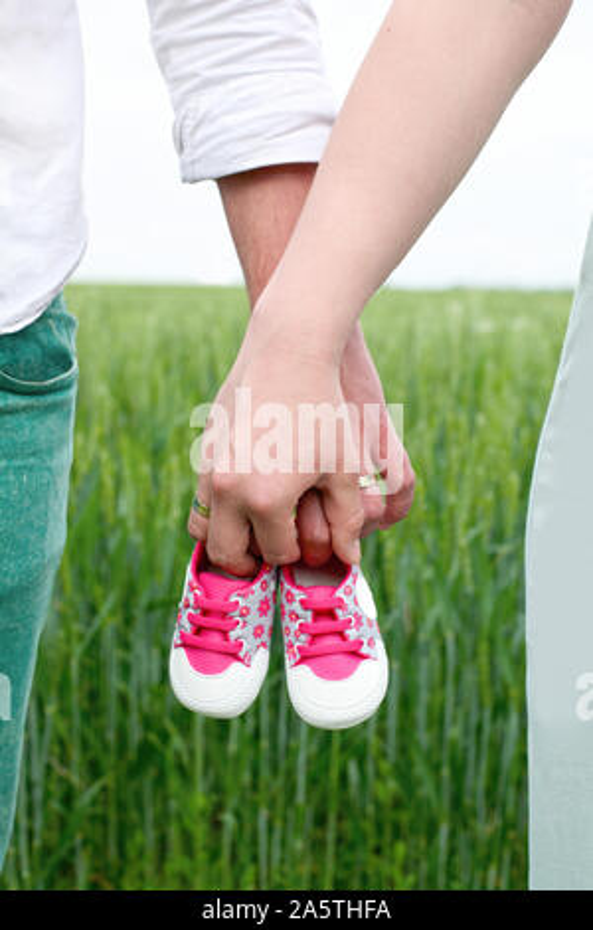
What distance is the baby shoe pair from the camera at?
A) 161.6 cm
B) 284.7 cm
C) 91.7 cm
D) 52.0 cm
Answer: C) 91.7 cm
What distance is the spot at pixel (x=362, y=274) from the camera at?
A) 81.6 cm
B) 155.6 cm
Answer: A) 81.6 cm
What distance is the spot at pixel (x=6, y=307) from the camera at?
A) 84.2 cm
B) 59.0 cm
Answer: A) 84.2 cm
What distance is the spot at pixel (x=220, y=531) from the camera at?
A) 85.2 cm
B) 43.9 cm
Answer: A) 85.2 cm
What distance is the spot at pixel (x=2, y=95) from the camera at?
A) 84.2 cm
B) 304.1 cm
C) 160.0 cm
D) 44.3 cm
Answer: A) 84.2 cm
